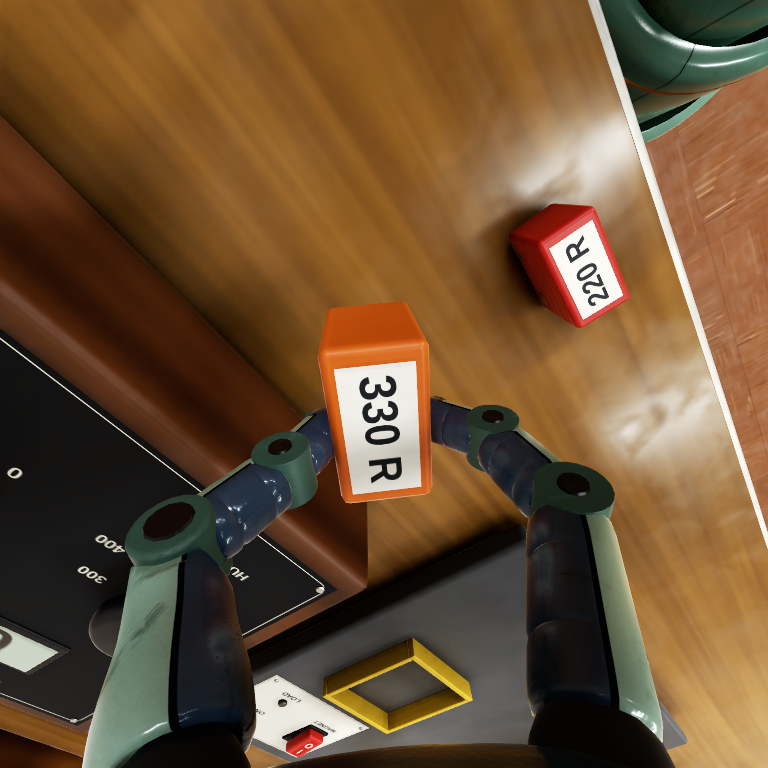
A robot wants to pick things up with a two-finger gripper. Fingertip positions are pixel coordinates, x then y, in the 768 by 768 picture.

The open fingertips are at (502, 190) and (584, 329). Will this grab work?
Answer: Yes

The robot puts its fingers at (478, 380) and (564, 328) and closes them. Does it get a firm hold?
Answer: No

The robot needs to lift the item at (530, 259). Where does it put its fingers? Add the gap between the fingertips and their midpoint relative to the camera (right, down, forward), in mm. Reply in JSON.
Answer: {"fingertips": [[507, 292], [605, 227]], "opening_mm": 45, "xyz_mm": [72, -52, 157]}

